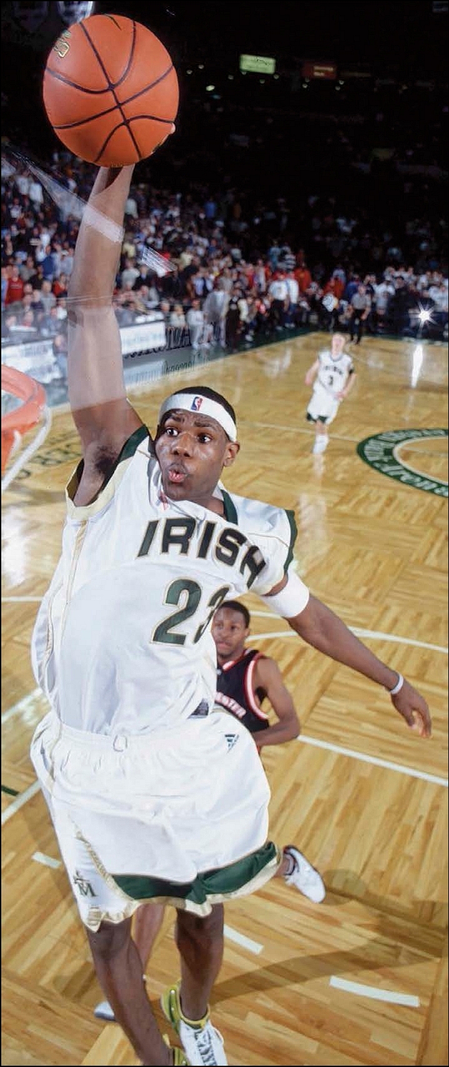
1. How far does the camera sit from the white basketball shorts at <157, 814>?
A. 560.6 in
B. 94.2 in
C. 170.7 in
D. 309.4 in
B
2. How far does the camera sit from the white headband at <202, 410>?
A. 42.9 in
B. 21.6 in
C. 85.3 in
C
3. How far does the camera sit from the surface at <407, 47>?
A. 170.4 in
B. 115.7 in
B
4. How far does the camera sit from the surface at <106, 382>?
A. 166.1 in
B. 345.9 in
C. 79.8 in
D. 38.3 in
C
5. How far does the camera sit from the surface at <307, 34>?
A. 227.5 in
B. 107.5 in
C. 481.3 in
B
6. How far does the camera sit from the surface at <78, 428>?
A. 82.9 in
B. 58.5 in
A
